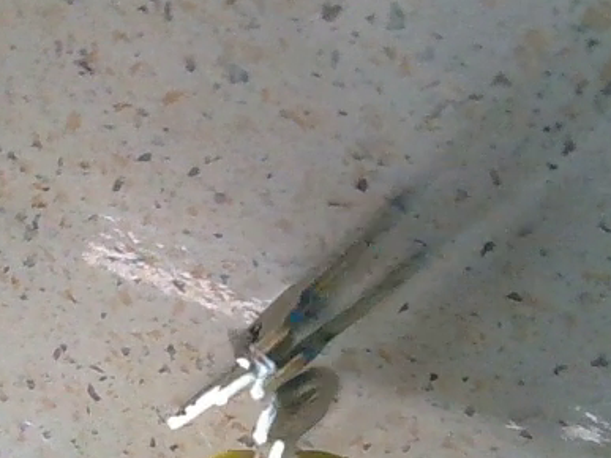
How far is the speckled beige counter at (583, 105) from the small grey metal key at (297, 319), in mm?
Approx. 57 mm
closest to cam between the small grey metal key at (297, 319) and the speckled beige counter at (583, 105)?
The speckled beige counter
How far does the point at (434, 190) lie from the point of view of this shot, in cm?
Approx. 9.9 cm
